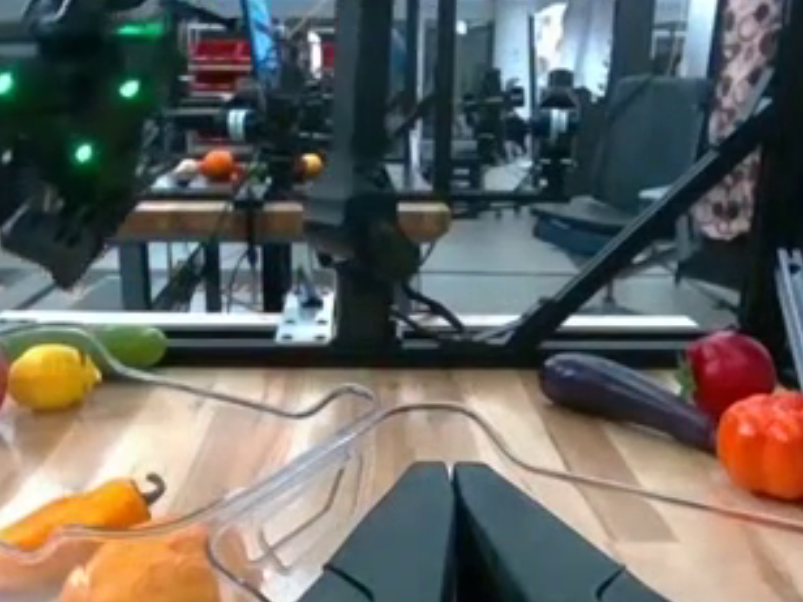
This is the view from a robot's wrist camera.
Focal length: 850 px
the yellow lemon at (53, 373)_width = 2.6 inches
